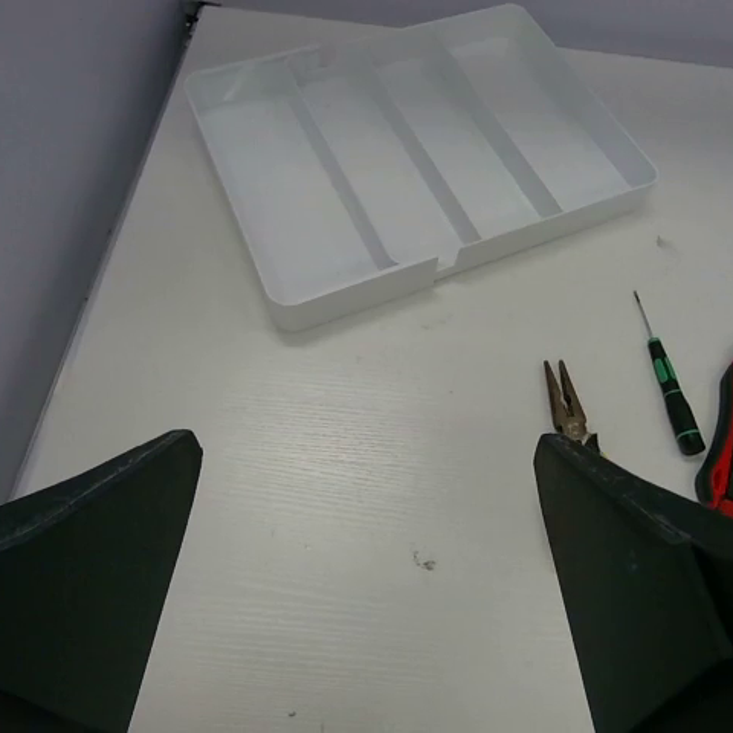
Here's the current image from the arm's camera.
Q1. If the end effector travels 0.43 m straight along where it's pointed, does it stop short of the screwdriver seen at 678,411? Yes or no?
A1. no

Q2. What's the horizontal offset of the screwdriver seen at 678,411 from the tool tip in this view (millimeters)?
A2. Around 223 mm right.

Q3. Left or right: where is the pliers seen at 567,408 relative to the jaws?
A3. It's right for the pliers seen at 567,408.

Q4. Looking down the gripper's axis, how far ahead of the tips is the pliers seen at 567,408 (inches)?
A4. Close to 7.5 in.

